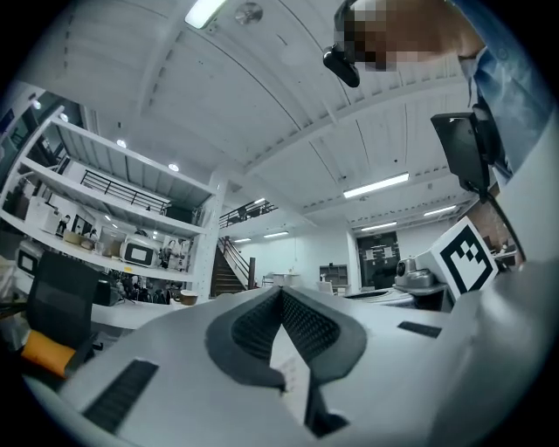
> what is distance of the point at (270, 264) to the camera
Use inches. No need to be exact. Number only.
199
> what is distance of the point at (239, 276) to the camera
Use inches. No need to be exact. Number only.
178
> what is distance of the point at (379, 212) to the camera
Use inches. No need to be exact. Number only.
146
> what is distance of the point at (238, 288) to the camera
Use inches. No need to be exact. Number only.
158
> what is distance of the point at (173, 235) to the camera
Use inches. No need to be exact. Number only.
52
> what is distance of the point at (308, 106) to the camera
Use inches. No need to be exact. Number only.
50
